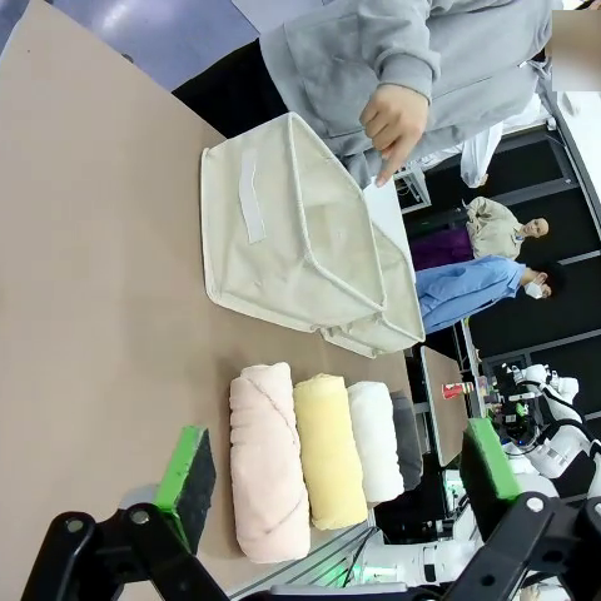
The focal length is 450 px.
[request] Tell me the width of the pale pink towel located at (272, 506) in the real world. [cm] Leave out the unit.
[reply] 7.4
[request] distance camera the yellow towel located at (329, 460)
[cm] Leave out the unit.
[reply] 58.5
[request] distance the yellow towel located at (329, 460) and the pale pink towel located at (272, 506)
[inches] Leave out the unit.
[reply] 6.7
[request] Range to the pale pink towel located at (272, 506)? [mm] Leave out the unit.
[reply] 424
